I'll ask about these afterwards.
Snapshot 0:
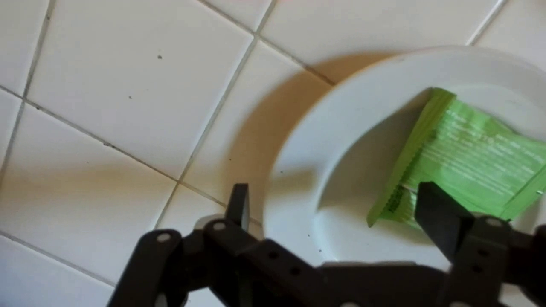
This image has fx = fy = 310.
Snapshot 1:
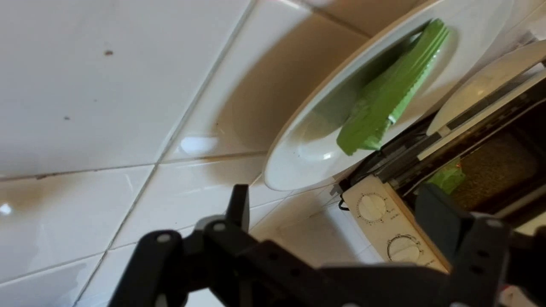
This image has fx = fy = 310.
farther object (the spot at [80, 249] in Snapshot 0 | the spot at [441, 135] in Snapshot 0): the spot at [80, 249] in Snapshot 0
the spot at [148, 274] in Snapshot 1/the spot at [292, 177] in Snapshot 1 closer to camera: the spot at [148, 274] in Snapshot 1
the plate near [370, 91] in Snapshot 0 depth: 0.177 m
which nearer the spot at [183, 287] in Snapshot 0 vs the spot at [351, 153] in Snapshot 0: the spot at [183, 287] in Snapshot 0
